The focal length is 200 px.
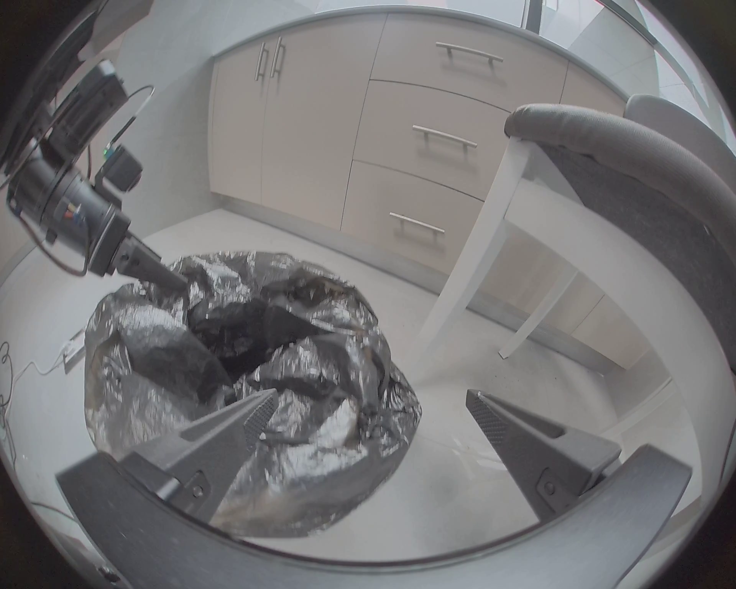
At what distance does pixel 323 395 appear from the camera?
0.121 meters

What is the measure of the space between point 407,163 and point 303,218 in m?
0.401

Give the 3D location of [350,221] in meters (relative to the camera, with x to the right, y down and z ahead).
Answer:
(-0.058, -0.228, 0.595)

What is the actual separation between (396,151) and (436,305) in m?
0.425

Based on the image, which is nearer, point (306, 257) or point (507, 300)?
point (507, 300)

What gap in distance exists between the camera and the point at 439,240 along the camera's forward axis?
20.42 inches

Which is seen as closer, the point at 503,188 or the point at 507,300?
the point at 503,188

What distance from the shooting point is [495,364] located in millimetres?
477

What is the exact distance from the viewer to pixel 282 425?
0.109 meters

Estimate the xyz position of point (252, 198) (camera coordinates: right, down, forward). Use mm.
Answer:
(-481, -397, 695)

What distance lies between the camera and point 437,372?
1.413 feet

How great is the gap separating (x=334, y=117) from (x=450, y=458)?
838 millimetres

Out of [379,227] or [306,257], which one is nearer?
[379,227]

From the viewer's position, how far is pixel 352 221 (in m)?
0.593

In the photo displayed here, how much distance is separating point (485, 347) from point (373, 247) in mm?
480

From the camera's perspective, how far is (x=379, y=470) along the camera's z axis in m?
0.086

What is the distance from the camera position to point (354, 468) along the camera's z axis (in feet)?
0.258

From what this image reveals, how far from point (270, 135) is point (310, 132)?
0.581ft

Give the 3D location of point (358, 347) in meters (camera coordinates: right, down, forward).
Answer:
(-0.007, 0.037, 0.138)

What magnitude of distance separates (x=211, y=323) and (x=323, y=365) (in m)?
0.122

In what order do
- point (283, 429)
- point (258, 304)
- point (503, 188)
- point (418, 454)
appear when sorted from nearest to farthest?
point (283, 429) < point (503, 188) < point (258, 304) < point (418, 454)

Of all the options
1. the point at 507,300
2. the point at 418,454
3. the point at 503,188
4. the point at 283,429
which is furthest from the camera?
the point at 507,300

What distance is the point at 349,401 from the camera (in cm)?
10.8
